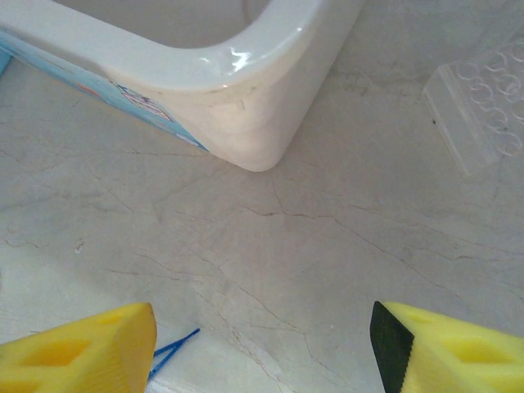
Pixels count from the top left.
Please give the three-axis offset from the jaws to the blue tweezers located at 173,348. In millimetres, please. Answer in a sentence. Answer: The move that takes the tool tip to the blue tweezers located at 173,348, in its own frame, is 64 mm left, 130 mm down and 93 mm forward.
Tell me the sideways offset of the white bin located at 255,123 relative to the end effector. In millimetres, please. Answer in a sentence. Answer: The arm's lateral step to align the jaws with the white bin located at 255,123 is 3 mm left.
In the robot's wrist image, does the tool tip move up or down to aim at the white bin located at 255,123? Answer in a sentence. Answer: To line up on the white bin located at 255,123, the camera view shows the gripper should go up.
How far is the white bin located at 255,123 in front of your fingers, counting only the direction they point in millimetres? Answer in a sentence. Answer: Measured along the approach axis, the fingertips are short of the white bin located at 255,123 by 80 mm.
